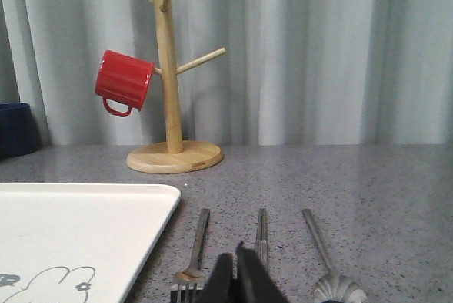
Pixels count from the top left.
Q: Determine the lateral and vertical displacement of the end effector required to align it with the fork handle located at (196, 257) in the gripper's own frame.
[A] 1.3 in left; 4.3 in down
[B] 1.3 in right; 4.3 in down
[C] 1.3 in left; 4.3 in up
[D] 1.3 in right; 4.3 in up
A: A
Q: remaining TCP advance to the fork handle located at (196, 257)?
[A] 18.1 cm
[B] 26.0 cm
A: A
